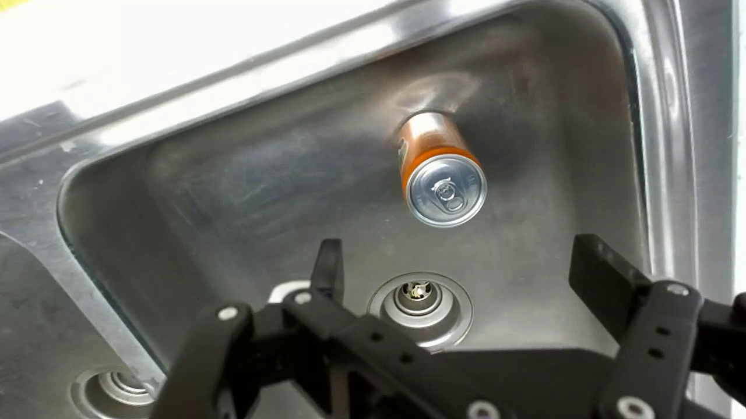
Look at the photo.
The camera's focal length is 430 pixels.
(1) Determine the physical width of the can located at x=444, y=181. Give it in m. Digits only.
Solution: 0.050
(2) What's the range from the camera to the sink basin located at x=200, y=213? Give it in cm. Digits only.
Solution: 39.3
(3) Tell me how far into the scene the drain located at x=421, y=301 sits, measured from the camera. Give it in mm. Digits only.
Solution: 500
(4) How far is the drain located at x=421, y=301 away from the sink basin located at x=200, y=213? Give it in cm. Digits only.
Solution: 26.2
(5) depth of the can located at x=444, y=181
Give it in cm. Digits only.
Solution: 28.0
